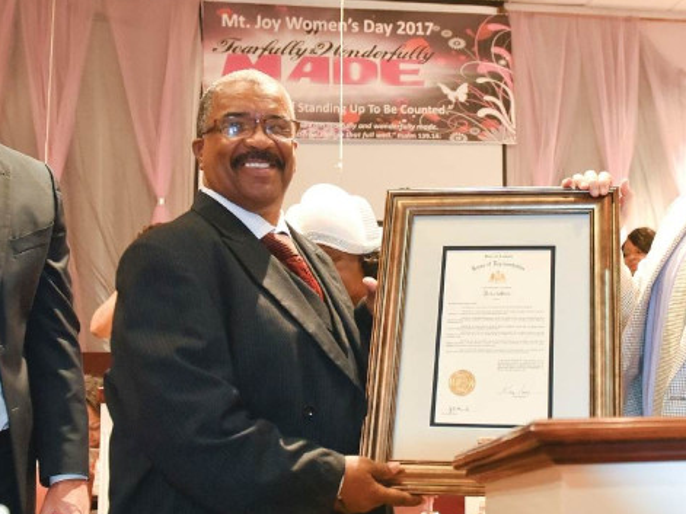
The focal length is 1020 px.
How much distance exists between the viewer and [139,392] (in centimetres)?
189

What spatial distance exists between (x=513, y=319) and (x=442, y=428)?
0.82ft

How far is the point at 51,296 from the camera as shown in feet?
7.58

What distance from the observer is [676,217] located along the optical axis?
2.30m

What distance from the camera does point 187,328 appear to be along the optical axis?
1.90m

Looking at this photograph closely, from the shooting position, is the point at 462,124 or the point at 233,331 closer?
the point at 233,331

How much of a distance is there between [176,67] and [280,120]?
17.3 feet

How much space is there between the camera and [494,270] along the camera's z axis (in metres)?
1.96

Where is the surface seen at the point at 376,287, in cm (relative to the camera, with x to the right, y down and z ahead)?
(7, 7, 218)

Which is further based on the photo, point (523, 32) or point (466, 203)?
point (523, 32)

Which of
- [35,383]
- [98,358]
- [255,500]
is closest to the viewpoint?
[255,500]

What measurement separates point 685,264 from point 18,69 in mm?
6164

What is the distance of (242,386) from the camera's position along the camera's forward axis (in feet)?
6.37

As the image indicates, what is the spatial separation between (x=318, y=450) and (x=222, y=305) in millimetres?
353

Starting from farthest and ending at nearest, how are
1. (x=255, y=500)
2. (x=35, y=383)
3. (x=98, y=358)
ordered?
(x=98, y=358) → (x=35, y=383) → (x=255, y=500)

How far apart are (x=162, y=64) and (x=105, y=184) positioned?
3.15 feet

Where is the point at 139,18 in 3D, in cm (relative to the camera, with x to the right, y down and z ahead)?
(-148, -174, 743)

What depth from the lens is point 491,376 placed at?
1.83 m

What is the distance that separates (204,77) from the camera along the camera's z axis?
24.2 feet

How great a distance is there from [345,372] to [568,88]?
630 centimetres

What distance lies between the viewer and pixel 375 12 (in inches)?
299

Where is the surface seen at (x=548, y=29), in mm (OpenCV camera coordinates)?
(1578, -1746, 7872)
